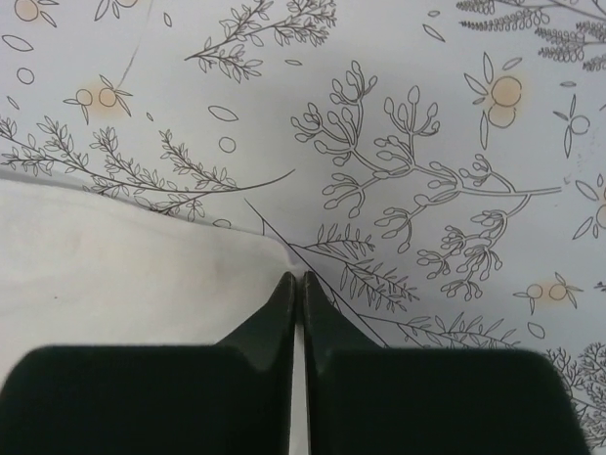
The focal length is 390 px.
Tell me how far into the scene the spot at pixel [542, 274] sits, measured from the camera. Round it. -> about 0.15 metres
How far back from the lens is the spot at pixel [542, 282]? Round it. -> about 0.15 metres
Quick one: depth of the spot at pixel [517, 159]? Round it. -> about 0.14 metres
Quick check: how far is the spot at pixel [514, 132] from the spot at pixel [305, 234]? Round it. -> about 0.09 metres
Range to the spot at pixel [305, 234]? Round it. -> about 0.15 metres
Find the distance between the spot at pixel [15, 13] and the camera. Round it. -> about 0.14 metres
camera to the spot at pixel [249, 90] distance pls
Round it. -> about 0.14 metres
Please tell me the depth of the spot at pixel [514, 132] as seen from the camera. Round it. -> about 0.14 metres
